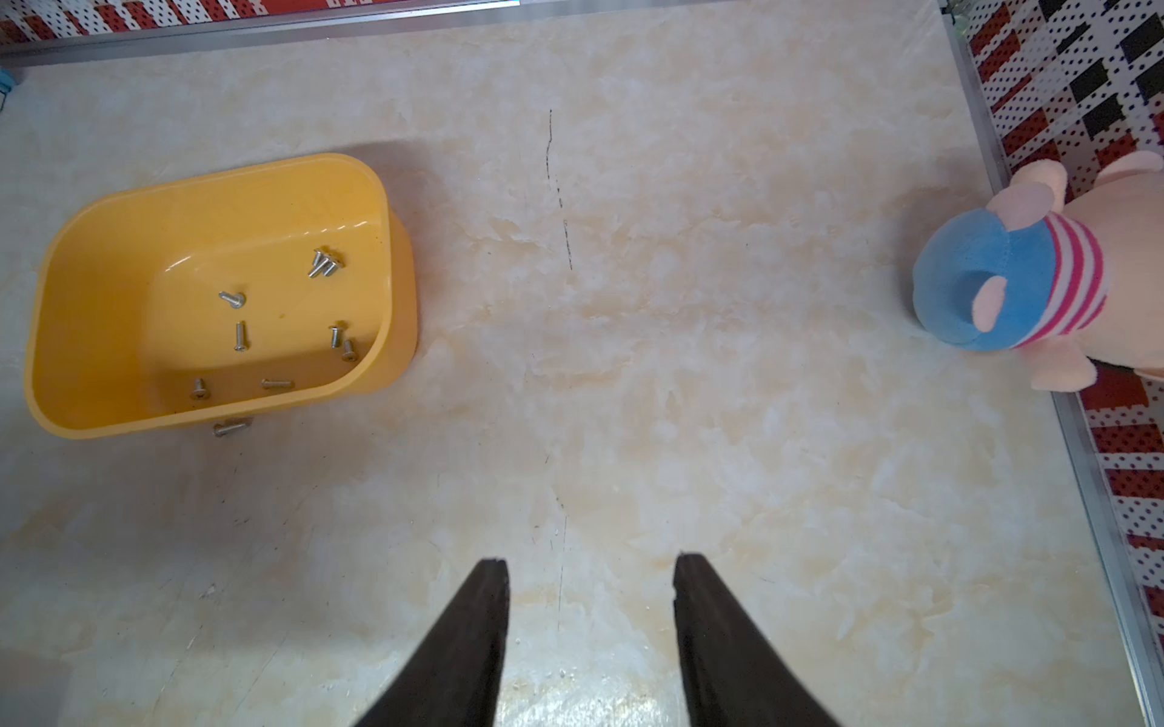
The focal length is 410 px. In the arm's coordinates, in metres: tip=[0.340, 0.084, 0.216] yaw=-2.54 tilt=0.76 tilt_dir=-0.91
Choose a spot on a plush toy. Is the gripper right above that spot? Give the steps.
Plush toy: at (1036, 276)
Spot straight below the gripper: (601, 523)
Offset right in the picture: about 0.258 m
Offset up in the picture: about 0.136 m
Picture right, in the arm's axes = (cos(yaw), sin(yaw)) = (cos(-2.54), sin(-2.54)) = (-0.824, -0.566)
Picture up, in the arm's axes = (-sin(yaw), cos(yaw)) = (0.566, -0.824)
Move = offset right * picture right + offset up * picture up = 0.258 * (-0.824, -0.566) + 0.136 * (0.566, -0.824) = (-0.136, -0.258) m
New position = tip + move = (0.340, 0.084) + (-0.136, -0.258) = (0.204, -0.174) m
Length of the move = sqrt((-0.136)^2 + (-0.258)^2) = 0.292 m
Lined up (within 0.02 m)? 0.292 >= 0.02, so no
